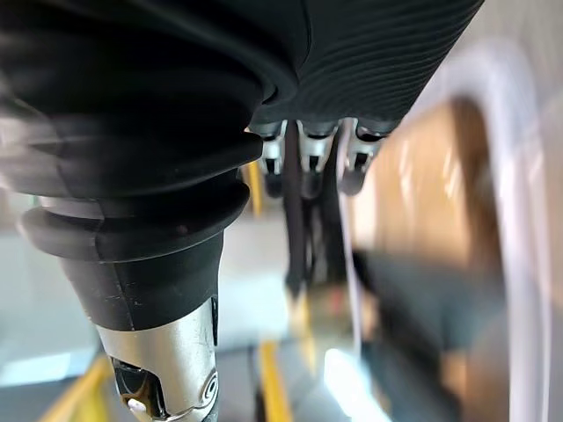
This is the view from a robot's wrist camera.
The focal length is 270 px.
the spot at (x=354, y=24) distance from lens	53 millimetres
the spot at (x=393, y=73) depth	70 millimetres
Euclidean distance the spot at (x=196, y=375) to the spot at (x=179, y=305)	31 millimetres
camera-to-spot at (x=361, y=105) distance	86 millimetres
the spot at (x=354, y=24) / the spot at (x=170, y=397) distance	115 millimetres
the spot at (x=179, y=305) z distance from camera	76 millimetres
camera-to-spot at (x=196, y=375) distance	89 millimetres
